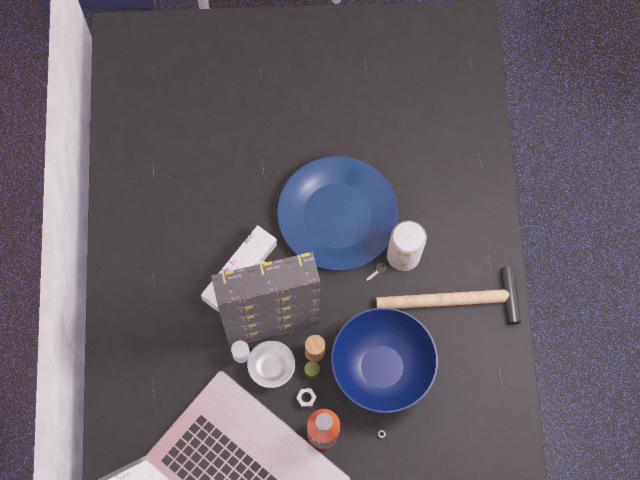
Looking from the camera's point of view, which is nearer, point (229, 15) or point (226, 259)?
point (226, 259)

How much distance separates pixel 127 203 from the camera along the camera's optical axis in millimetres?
2191

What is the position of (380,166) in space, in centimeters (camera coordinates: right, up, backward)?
(12.3, 14.9, -222.3)

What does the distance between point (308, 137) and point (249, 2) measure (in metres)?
1.065

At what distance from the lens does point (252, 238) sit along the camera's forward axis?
213.0 cm

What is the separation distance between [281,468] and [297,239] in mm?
444

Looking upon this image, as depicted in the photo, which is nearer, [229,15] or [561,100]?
[229,15]

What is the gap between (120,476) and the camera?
6.217ft

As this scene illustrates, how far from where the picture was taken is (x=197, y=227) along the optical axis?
2177 mm

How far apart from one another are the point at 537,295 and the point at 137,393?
1256mm

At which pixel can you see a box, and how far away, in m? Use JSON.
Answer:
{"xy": [268, 298], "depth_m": 1.844}

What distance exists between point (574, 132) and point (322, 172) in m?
1.123

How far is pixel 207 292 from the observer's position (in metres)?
2.095

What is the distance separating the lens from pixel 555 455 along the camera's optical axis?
9.132 feet

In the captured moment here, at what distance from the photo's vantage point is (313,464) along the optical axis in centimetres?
202.5

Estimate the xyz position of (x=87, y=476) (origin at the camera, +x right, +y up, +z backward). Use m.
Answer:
(-0.429, -0.436, -2.024)

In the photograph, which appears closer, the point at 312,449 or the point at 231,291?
the point at 231,291

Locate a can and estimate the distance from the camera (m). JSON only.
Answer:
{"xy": [406, 245], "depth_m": 2.043}

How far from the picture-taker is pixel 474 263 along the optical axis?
2162 mm
